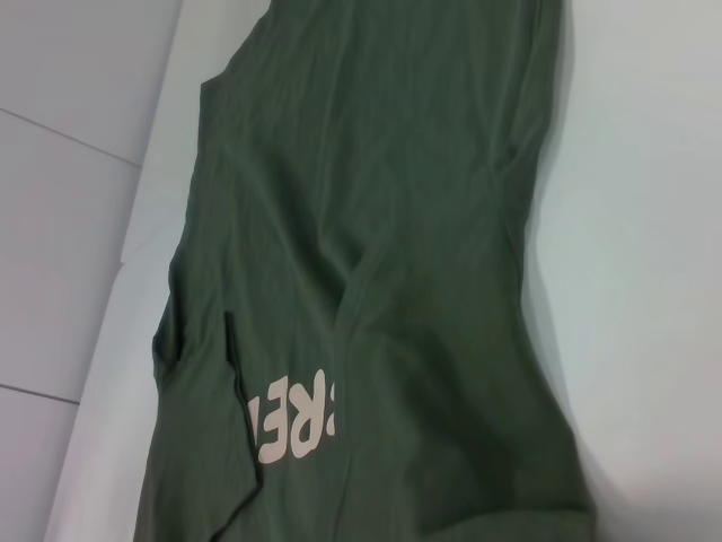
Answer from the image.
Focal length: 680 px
**Which of the surface at 370,265 or the surface at 454,452 is the shorter distance from the camera?**
Looks like the surface at 454,452.

**how much further back is the surface at 105,268 compared to the surface at 659,429**
The surface at 105,268 is farther by 803 mm.

**Who is nearer to the camera, the surface at 181,519 or the surface at 549,245?**
Should be the surface at 549,245.

**What's the z-distance of the surface at 40,304 from the camera?**
963 mm or so.

